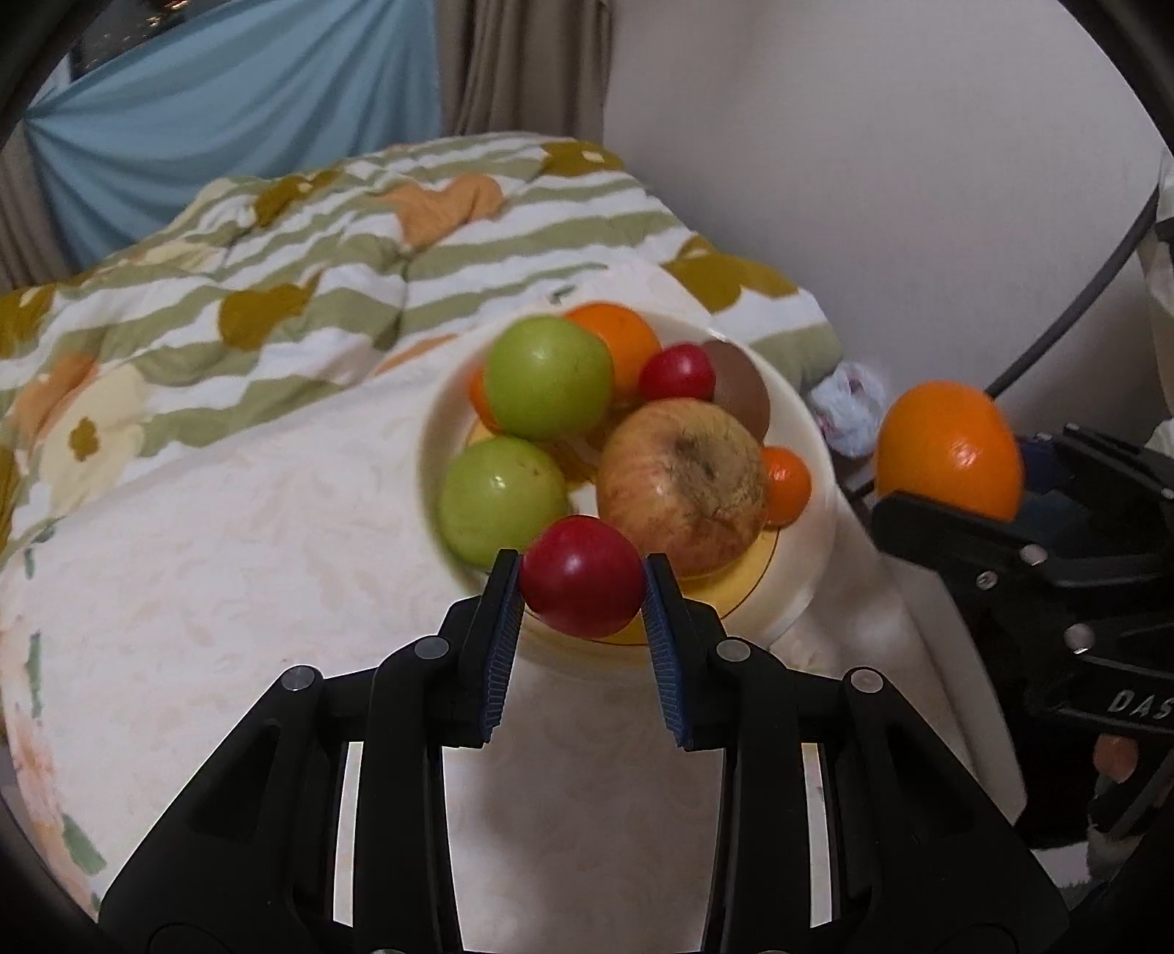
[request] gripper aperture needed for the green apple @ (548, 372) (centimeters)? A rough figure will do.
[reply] Just about 5 centimeters.
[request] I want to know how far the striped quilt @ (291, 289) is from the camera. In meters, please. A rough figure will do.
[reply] Somewhere near 0.54 meters.
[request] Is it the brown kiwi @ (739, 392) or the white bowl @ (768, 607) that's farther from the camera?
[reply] The brown kiwi is further away.
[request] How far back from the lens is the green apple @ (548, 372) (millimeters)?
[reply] The camera is 166 millimeters from the green apple @ (548, 372).
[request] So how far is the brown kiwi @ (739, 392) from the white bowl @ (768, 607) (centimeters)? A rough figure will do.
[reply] Just about 10 centimeters.
